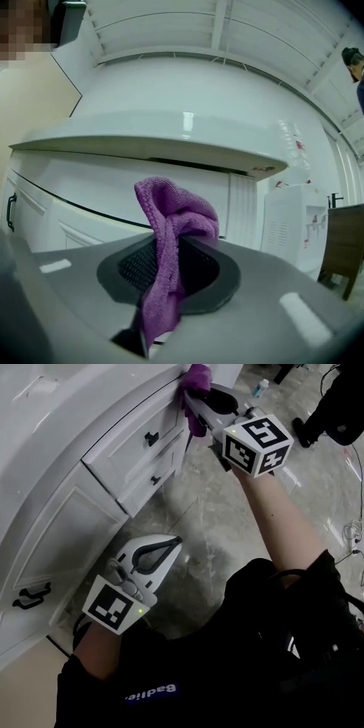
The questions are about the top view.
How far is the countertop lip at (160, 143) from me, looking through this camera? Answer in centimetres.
11.3 cm.
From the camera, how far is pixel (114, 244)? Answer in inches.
2.4 in.
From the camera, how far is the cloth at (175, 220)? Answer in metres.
0.088 m.
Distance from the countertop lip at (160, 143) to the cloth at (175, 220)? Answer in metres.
0.082 m.
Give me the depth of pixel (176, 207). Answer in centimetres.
9.0 cm.
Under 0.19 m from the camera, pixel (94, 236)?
Yep.
